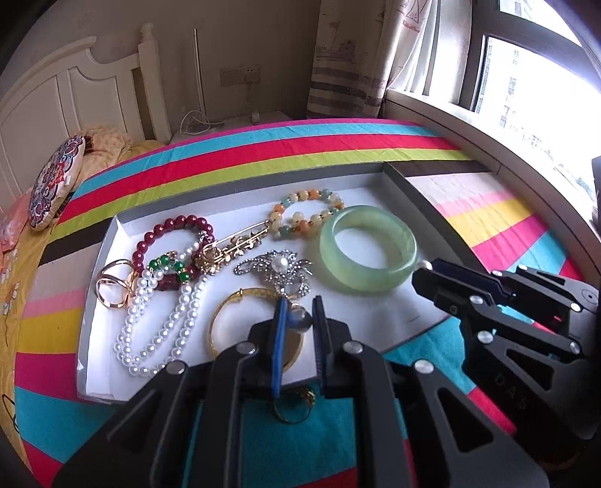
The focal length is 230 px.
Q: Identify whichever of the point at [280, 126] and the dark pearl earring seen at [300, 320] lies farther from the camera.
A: The point at [280, 126]
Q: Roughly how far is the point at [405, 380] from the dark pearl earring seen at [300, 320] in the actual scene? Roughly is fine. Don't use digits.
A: Six centimetres
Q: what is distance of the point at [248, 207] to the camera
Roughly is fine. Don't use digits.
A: Twenty-two centimetres
